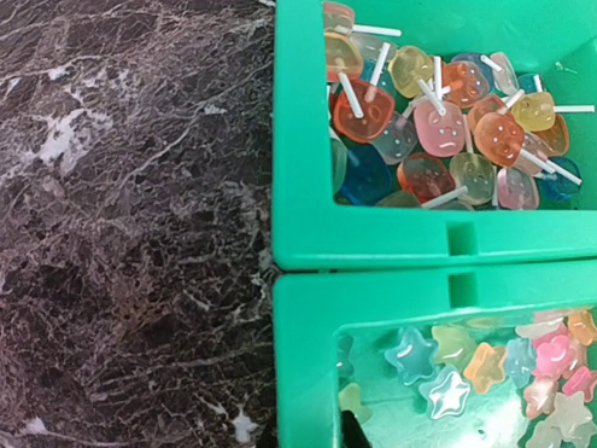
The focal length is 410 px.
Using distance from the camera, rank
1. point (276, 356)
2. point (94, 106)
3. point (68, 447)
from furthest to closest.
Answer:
point (94, 106) > point (68, 447) > point (276, 356)

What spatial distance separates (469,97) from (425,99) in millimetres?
25

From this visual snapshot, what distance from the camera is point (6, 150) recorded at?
0.142 m

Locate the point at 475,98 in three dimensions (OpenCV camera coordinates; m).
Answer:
(0.076, -0.054, 0.162)

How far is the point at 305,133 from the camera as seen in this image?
0.247ft

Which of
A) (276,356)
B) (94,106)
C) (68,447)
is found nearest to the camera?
(276,356)

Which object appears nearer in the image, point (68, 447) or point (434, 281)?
point (434, 281)

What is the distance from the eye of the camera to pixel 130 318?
0.137 meters

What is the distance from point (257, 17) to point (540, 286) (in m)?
0.162

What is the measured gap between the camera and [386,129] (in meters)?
0.152

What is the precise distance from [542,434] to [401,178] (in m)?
0.127

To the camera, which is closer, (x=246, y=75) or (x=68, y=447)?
(x=68, y=447)

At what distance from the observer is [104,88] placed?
0.508 feet

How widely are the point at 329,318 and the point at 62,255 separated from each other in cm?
11.6

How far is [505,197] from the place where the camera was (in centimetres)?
15.6

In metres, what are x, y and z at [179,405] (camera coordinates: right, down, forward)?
(-0.042, 0.064, 0.132)

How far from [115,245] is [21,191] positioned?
0.048 m

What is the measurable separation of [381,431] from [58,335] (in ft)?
0.402

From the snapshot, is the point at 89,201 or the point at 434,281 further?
the point at 89,201

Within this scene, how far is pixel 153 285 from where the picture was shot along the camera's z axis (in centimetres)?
14.1

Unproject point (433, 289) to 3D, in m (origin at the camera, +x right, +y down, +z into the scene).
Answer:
(0.025, 0.012, 0.073)

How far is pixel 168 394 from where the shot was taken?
0.132 metres

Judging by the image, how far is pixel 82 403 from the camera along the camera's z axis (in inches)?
4.95
